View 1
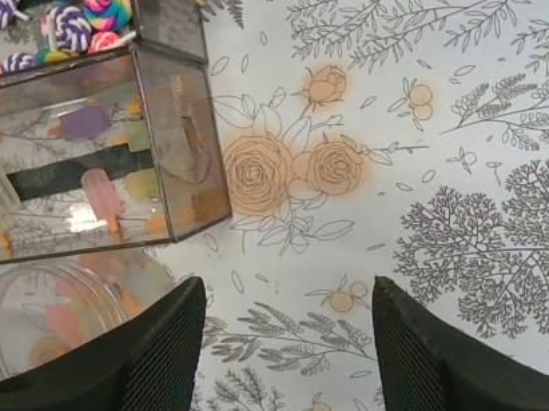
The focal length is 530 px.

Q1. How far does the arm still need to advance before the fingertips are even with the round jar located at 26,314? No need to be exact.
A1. Approximately 8cm.

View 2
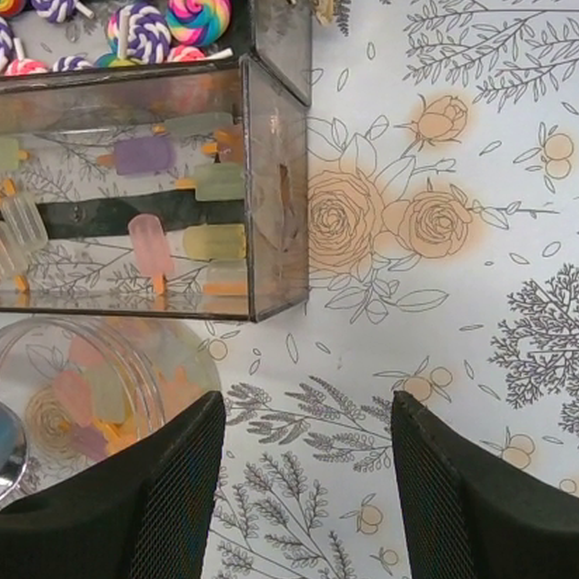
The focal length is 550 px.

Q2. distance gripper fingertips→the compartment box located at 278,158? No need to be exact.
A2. Approximately 9cm.

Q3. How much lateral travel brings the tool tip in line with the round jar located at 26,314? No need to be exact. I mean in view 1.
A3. 16cm to the left.

